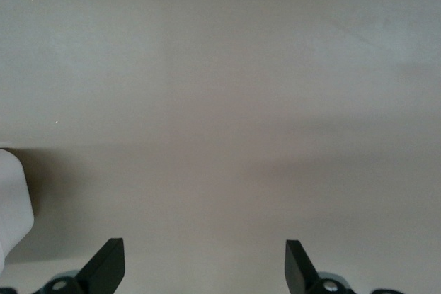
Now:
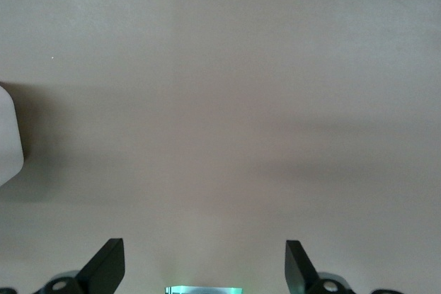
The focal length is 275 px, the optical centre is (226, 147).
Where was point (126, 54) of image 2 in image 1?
[124, 112]
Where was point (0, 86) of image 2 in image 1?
[10, 152]
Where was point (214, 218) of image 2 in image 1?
[221, 254]
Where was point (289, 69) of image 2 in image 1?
[276, 110]
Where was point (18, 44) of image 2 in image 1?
[25, 113]
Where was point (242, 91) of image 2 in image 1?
[235, 134]
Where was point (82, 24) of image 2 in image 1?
[82, 90]
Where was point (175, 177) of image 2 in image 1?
[180, 219]
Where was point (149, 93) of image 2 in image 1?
[148, 144]
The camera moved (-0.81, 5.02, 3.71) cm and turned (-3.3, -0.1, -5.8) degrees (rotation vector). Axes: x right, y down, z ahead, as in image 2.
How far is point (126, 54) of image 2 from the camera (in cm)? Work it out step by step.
In image 1: (124, 112)
Lens distortion: small
With the camera's turn undone = (124, 112) rotated by (3.3, 0.1, 5.8) degrees = (128, 86)
Parallax in y = 86 - 54 = 32 px
Pixels from centre = 86 - 147 = -61 px
Depth = (focal length * move down - pixels from centre * move ahead) / parallax = (275 * 5.02 - (-61) * 3.71) / 32 = (1380.5 - (-226.31)) / 32 = 1606.81 / 32 = 50.2 cm
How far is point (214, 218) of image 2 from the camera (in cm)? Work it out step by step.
In image 1: (221, 254)
Lens distortion: small
With the camera's turn undone = (221, 254) rotated by (3.3, 0.1, 5.8) degrees = (212, 235)
Parallax in y = 235 - 218 = 17 px
Pixels from centre = 235 - 147 = 88 px
Depth = (focal length * move down - pixels from centre * move ahead) / parallax = (275 * 5.02 - 88 * 3.71) / 17 = (1380.5 - 326.48) / 17 = 1054.02 / 17 = 62.0 cm
